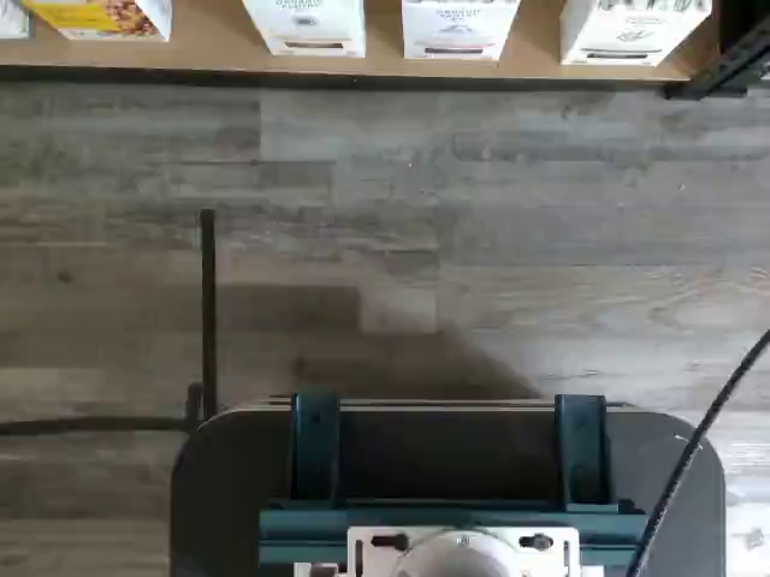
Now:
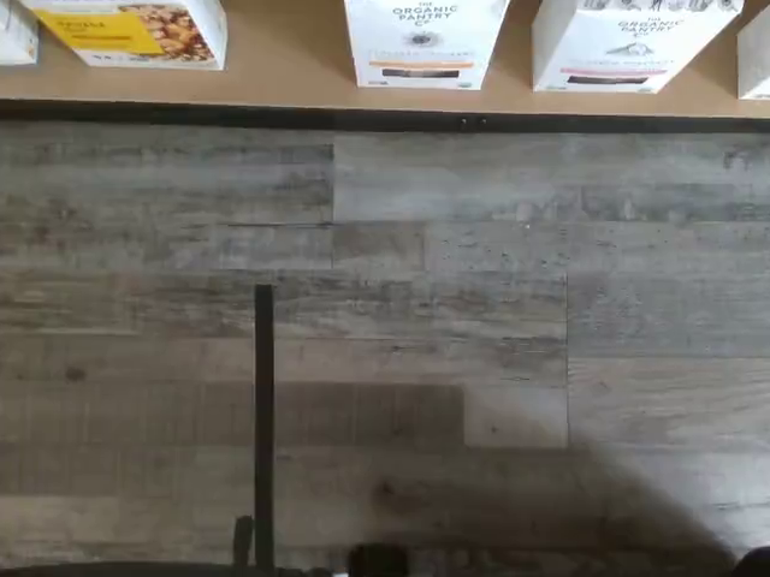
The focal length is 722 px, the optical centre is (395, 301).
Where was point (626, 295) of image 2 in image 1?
[483, 217]
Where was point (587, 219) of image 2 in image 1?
[455, 159]
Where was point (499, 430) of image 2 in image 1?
[386, 320]
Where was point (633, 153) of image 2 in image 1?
[492, 107]
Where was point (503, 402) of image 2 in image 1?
[389, 299]
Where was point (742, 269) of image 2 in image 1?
[573, 198]
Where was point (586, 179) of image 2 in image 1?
[455, 128]
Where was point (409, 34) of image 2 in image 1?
[294, 17]
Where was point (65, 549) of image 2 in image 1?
[61, 408]
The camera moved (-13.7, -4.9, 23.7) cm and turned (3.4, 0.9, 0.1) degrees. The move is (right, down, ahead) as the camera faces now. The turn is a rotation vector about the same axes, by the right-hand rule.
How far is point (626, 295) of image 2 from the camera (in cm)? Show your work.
In image 1: (483, 217)
Lens distortion: small
Corrected for the turn = (483, 217) rotated by (-3.4, -0.9, -0.1) degrees = (471, 260)
Disparity in x = 471 - 626 = -155 px
Pixels from centre = 471 - 395 = 76 px
Depth = (focal length * move right - pixels from centre * move ahead) / disparity = (722 * (-13.7) - 76 * 23.7) / (-155) = (-9891.4 - 1801.2) / (-155) = -11692.6 / (-155) = 75.4 cm
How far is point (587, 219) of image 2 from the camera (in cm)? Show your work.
In image 1: (455, 159)
Lens distortion: small
Corrected for the turn = (455, 159) rotated by (-3.4, -0.9, -0.1) degrees = (443, 203)
Disparity in x = 443 - 587 = -144 px
Pixels from centre = 443 - 395 = 48 px
Depth = (focal length * move right - pixels from centre * move ahead) / disparity = (722 * (-13.7) - 48 * 23.7) / (-144) = (-9891.4 - 1137.6) / (-144) = -11029 / (-144) = 76.6 cm
